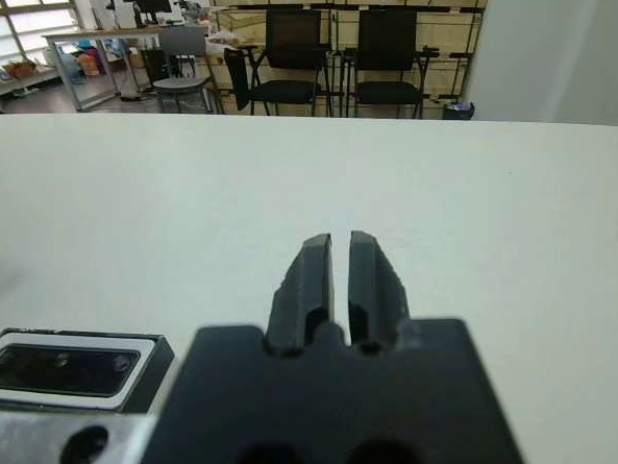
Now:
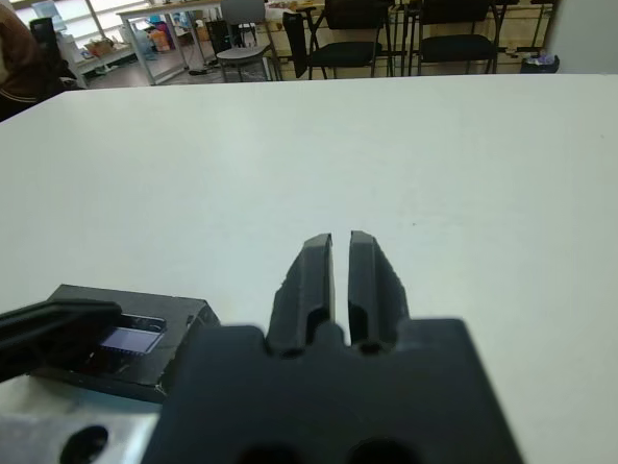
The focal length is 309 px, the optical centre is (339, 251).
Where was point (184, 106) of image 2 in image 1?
[123, 134]
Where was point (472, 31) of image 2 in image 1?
[401, 79]
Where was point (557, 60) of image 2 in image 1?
[472, 107]
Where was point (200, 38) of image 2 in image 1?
[134, 65]
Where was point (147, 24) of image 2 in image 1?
[75, 48]
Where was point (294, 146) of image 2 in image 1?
[245, 176]
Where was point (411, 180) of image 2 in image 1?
[359, 209]
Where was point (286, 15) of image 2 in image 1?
[227, 50]
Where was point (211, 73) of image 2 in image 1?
[145, 100]
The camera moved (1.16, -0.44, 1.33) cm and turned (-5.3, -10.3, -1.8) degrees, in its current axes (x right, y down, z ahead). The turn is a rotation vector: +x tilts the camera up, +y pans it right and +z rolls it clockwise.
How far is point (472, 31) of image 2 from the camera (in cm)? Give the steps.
Same point in image 1: (401, 79)
Lens distortion: small
With the camera's turn undone = (401, 79) rotated by (5.3, 10.3, 1.8) degrees = (474, 31)
Disparity in x = 474 - 472 = 2 px, too small to triangulate
Depth by eye ≈ 213.2 cm
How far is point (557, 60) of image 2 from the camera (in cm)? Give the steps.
Same point in image 1: (472, 107)
Lens distortion: small
With the camera's turn undone = (472, 107) rotated by (5.3, 10.3, 1.8) degrees = (560, 58)
Disparity in x = 560 - 557 = 3 px, too small to triangulate
Depth by eye ≈ 202.1 cm
